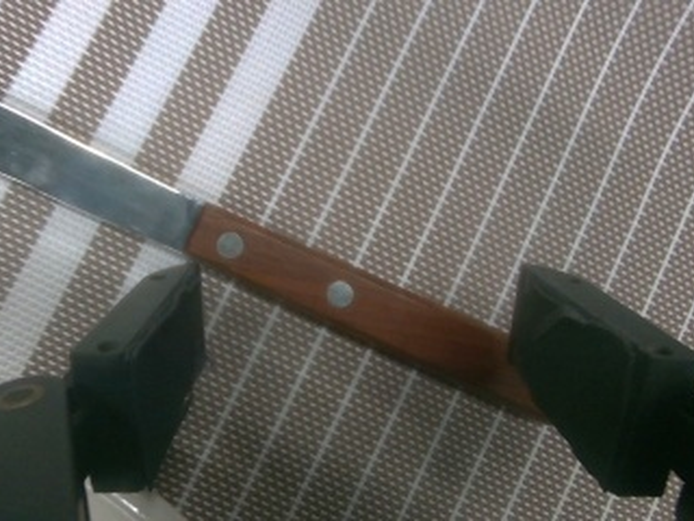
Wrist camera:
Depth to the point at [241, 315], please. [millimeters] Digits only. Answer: 120
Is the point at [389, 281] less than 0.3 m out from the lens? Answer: Yes.
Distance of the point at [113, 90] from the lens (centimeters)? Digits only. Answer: 11.5
